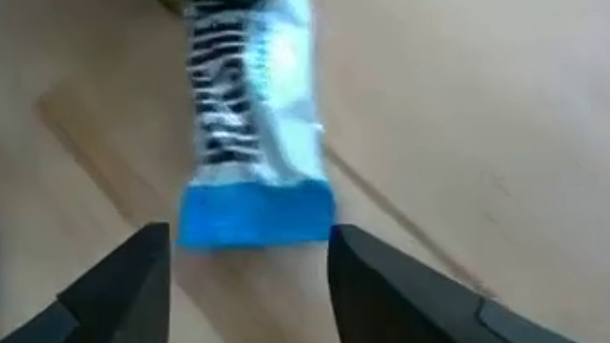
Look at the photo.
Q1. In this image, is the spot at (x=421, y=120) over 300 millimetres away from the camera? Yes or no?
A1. no

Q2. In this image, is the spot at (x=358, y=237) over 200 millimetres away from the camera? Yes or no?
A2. no

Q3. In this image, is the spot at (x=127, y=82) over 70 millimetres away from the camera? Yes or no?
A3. yes

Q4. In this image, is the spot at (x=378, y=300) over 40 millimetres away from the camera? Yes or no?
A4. yes

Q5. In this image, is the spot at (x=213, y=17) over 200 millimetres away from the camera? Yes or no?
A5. no

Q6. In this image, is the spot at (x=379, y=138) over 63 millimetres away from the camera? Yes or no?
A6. yes

